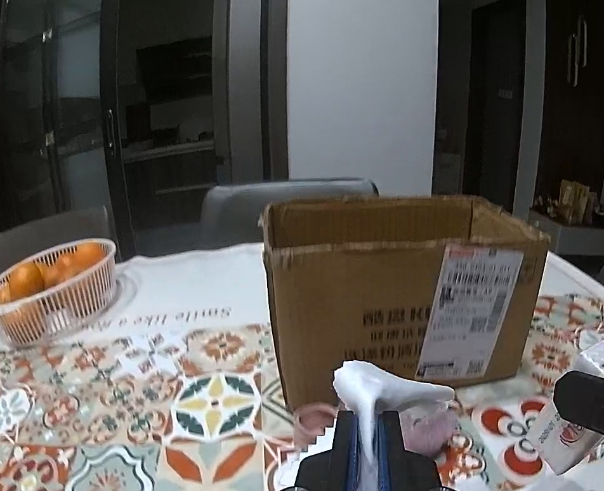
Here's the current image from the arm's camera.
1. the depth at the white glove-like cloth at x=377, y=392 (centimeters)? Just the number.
12.0
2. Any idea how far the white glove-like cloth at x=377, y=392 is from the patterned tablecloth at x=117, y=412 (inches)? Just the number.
12.6
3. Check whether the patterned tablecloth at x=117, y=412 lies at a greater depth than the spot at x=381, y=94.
no
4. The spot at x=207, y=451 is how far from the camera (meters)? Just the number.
0.283
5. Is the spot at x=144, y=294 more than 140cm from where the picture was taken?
no
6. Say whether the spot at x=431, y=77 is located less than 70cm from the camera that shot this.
no
